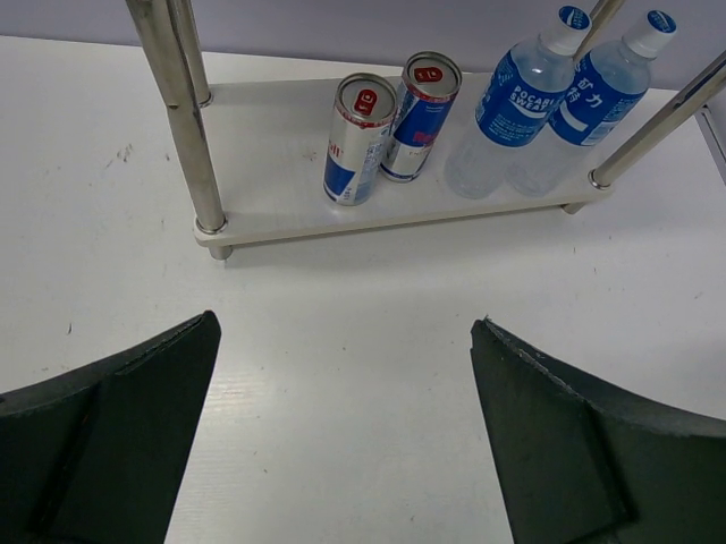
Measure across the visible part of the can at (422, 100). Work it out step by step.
True size ≈ 13.4 cm
Endpoints: (389, 177), (442, 54)
Size in pixels = sqrt((442 - 389)^2 + (177 - 54)^2) = 134 px
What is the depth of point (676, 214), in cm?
63.5
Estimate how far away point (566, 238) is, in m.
0.584
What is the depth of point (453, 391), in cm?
48.2
